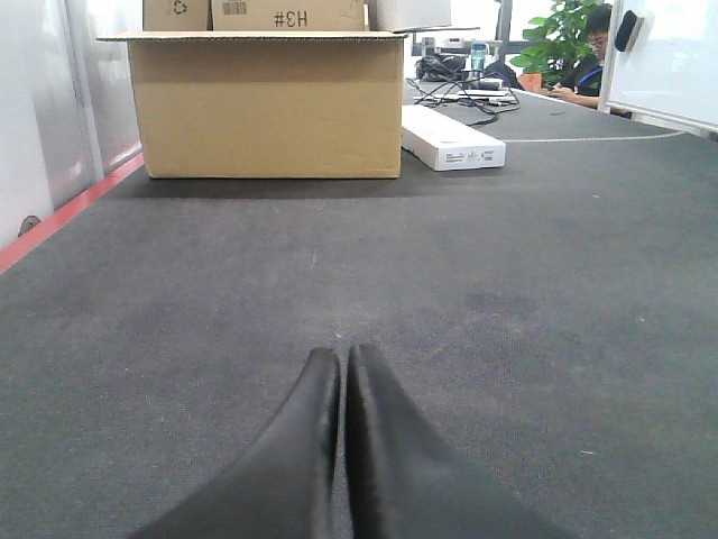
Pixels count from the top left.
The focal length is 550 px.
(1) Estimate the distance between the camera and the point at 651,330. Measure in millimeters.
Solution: 492 millimeters.
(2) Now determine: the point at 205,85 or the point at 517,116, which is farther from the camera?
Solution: The point at 517,116.
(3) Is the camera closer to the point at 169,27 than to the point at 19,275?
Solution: No.
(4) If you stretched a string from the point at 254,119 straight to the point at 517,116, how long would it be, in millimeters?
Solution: 1021 millimeters.
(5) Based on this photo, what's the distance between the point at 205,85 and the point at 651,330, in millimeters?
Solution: 742 millimeters.
